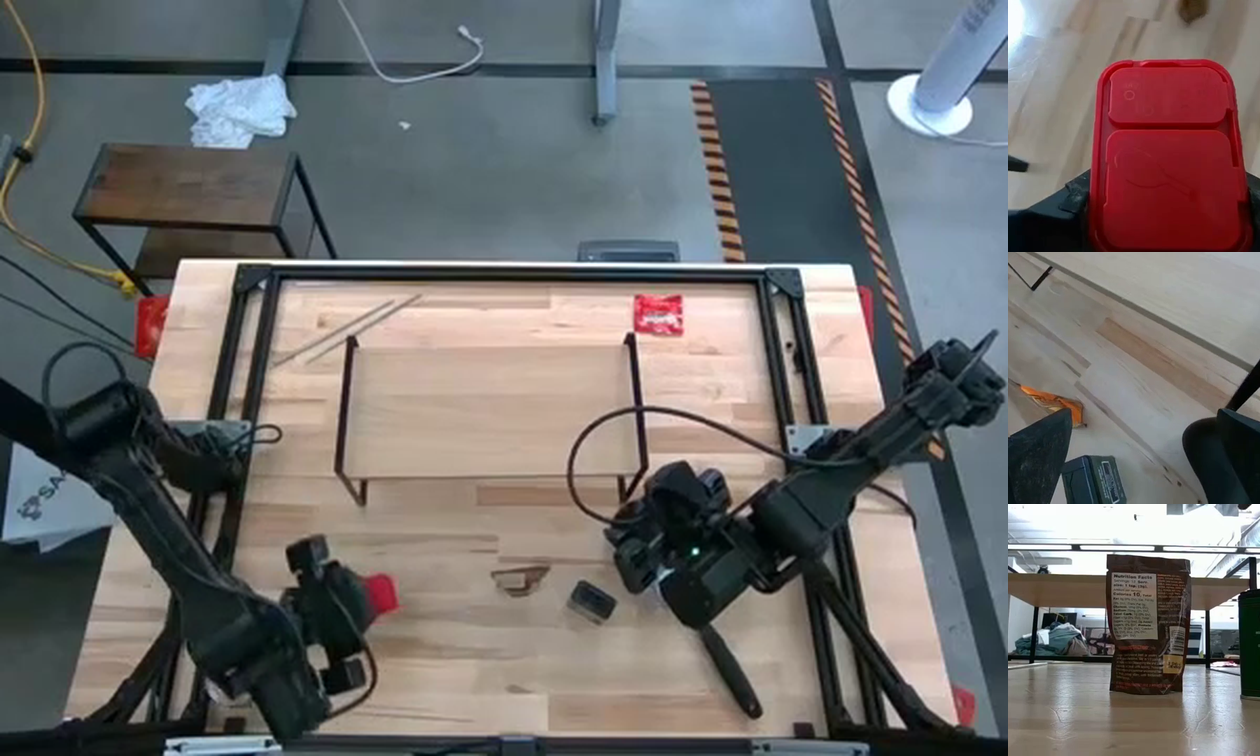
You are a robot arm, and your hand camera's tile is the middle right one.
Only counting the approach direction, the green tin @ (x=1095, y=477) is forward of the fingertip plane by 7.2 cm.
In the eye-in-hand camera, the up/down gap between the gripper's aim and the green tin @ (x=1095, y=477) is 10.7 cm down.
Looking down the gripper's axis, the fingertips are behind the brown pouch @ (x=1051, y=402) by 14.8 cm.
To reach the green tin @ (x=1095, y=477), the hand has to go left.
